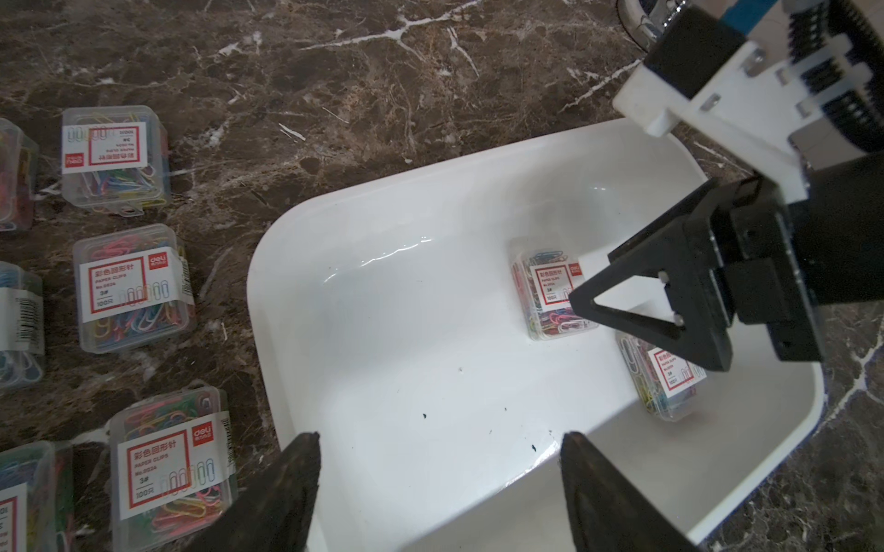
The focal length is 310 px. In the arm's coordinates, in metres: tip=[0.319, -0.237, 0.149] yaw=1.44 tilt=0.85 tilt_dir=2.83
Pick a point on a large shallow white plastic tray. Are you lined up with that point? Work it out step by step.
Large shallow white plastic tray: at (403, 365)
Spot straight below the gripper: (399, 422)
Offset right in the image ≈ 0.002 m
Offset up in the image ≈ 0.037 m
Image right, in the arm's axes = (cos(yaw), sin(yaw)) = (cos(1.44), sin(1.44)) = (0.130, 0.991)
Image up, in the arm's axes = (-sin(yaw), cos(yaw)) = (-0.991, 0.130)
Move = offset right · image right + offset up · image up = 0.002 · (0.130, 0.991) + 0.037 · (-0.991, 0.130) = (-0.036, 0.007) m
Target = tip + move = (0.319, -0.237) + (-0.036, 0.007) = (0.283, -0.230) m
Distance to move = √((-0.036)² + 0.007²) = 0.037 m
Lined up (within 0.02 m)? 0.037 ≥ 0.02, so no
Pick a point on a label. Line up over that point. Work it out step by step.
Label: at (179, 461)
Spot straight below the gripper: (399, 422)
Offset right in the image ≈ -0.121 m
Offset up in the image ≈ -0.016 m
Image right, in the arm's axes = (cos(yaw), sin(yaw)) = (cos(1.44), sin(1.44)) = (0.130, 0.991)
Image up, in the arm's axes = (-sin(yaw), cos(yaw)) = (-0.991, 0.130)
Move = offset right · image right + offset up · image up = -0.121 · (0.130, 0.991) + (-0.016) · (-0.991, 0.130) = (0.000, -0.122) m
Target = tip + move = (0.319, -0.237) + (0.000, -0.122) = (0.319, -0.359) m
Distance to move = √(0.000² + (-0.122)²) = 0.122 m
Lined up to begin with (within 0.02 m)? 0.122 ≥ 0.02, so no
